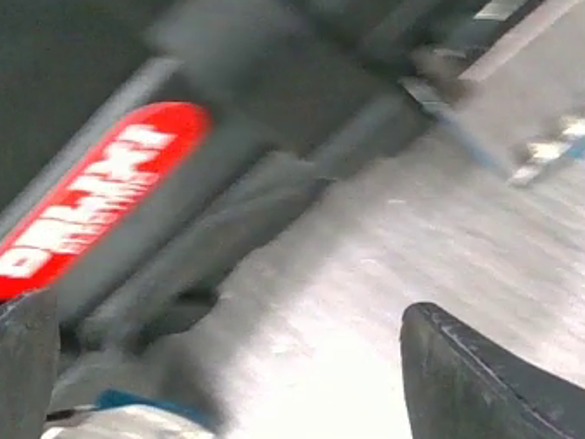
Of the spot at column 221, row 244 and the spot at column 163, row 159, which one is farther from the camera?
the spot at column 221, row 244
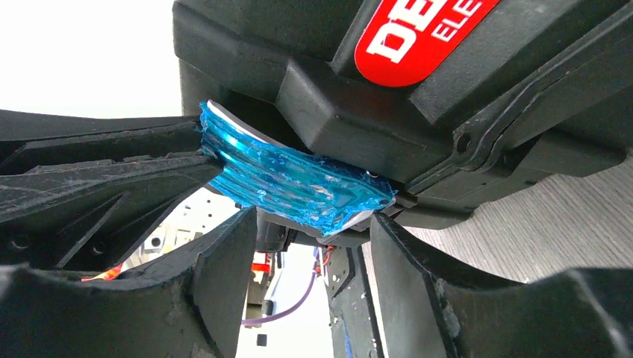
Of the spot at column 577, row 202 and the spot at column 248, row 144, which one is farther from the camera?
the spot at column 577, row 202
